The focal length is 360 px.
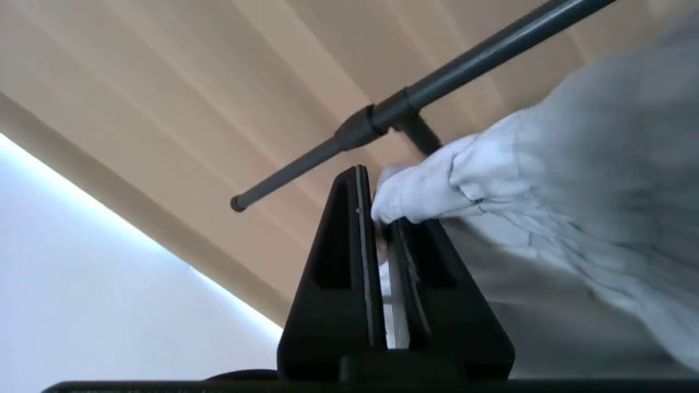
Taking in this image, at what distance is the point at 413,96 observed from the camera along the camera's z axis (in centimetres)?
30.0

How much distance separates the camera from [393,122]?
12.51 inches

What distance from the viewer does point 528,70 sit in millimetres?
448

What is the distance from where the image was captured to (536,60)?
0.440 meters
